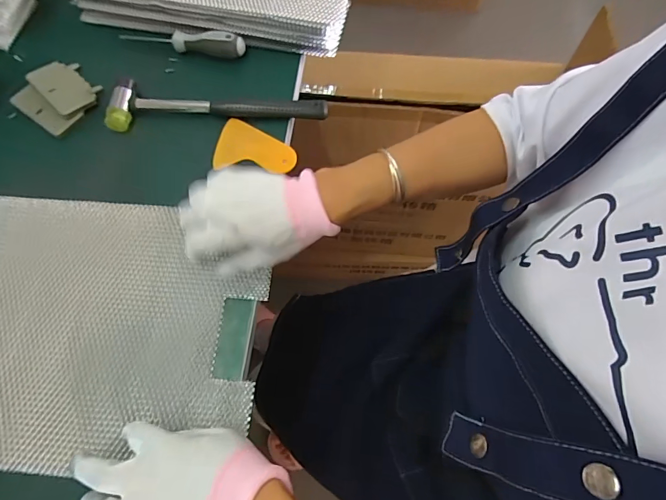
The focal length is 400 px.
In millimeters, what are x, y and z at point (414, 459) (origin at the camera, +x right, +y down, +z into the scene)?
(94, 242, 456)

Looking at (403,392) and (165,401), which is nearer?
(165,401)

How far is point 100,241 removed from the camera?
0.404 meters

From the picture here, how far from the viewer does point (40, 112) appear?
1.480ft

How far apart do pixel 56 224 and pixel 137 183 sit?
10.2 cm

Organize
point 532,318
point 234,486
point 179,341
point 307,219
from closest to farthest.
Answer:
point 532,318 → point 234,486 → point 307,219 → point 179,341

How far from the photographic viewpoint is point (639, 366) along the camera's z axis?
0.182 meters

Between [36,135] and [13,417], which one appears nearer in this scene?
[13,417]

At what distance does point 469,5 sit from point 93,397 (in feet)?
5.769

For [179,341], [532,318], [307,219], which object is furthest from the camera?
[179,341]

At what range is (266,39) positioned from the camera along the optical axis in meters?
0.477

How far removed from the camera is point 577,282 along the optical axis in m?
0.220

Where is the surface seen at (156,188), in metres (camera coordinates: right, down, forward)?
(-0.216, -0.076, 0.485)

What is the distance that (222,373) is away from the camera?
0.361 m

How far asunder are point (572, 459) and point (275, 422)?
436mm

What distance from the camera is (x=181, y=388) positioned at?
357 millimetres

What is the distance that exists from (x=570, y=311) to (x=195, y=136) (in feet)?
1.379

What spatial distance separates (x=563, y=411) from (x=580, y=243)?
3.57 inches

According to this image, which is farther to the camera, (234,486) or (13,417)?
(13,417)

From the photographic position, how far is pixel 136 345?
37.3 cm

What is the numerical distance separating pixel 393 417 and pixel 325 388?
0.103 m

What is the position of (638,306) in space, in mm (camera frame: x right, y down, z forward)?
(147, 27, 190)

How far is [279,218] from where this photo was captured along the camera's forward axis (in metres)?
0.323
